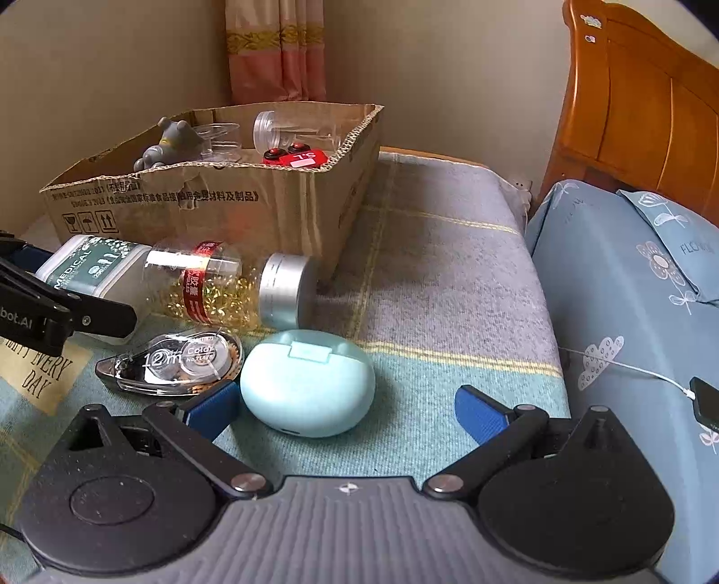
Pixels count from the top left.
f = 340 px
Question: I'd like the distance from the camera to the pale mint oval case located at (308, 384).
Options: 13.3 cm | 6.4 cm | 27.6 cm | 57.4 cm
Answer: 13.3 cm

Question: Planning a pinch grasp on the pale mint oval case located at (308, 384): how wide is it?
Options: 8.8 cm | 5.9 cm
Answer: 5.9 cm

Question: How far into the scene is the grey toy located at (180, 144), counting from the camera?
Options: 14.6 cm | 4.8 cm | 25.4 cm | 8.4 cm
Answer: 25.4 cm

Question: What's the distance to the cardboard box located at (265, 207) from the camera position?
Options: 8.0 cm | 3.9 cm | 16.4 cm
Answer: 16.4 cm

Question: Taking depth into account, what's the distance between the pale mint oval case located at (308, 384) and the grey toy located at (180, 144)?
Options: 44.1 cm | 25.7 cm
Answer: 25.7 cm

